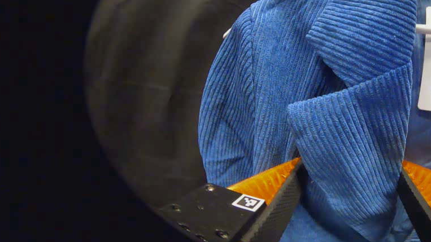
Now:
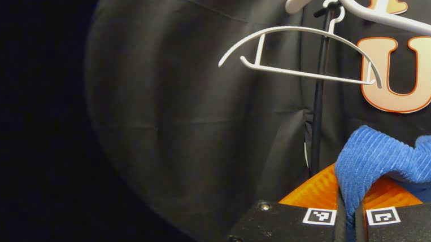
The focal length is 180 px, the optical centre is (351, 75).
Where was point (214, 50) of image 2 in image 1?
hidden
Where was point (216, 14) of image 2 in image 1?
[238, 8]
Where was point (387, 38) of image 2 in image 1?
hidden
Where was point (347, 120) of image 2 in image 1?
hidden
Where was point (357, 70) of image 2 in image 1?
hidden
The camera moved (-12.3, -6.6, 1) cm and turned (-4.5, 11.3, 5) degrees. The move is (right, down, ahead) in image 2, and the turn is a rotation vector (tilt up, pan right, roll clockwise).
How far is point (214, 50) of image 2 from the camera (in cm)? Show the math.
In image 1: hidden, so can't triangulate
Estimated depth: about 41.1 cm
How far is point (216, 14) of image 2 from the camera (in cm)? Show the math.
In image 1: (238, 8)
Lens distortion: too large to triangulate
Estimated depth: about 40.2 cm
